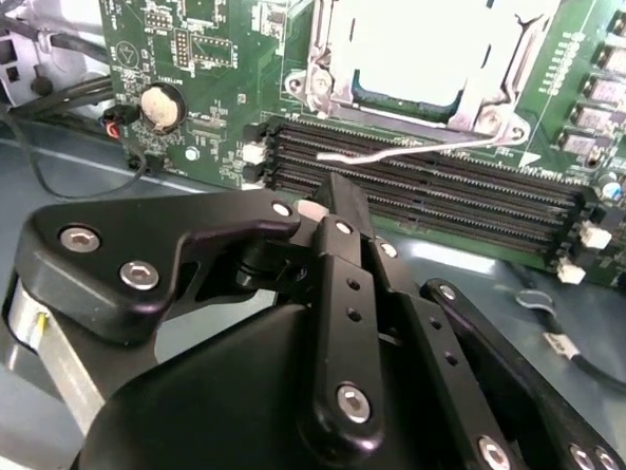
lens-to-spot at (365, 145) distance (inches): 7.4
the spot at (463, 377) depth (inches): 3.3
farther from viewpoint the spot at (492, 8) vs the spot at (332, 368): spot at (492, 8)
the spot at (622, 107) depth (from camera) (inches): 6.1
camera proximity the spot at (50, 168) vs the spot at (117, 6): spot at (117, 6)
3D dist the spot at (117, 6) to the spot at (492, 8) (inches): 6.3
